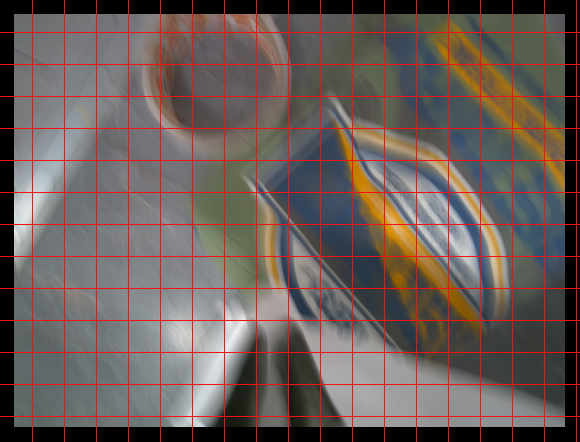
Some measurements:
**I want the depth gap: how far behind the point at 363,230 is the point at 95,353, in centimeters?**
3.1

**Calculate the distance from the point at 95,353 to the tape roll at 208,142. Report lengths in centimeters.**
17.4

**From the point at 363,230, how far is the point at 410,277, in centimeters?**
3.8

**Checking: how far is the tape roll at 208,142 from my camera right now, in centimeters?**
13.7

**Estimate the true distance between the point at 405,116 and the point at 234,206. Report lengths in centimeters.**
10.9

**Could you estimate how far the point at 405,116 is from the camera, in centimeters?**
13.6

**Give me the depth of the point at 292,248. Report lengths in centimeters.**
13.1

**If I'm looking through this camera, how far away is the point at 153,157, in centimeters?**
15.8

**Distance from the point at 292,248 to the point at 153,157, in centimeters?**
11.8

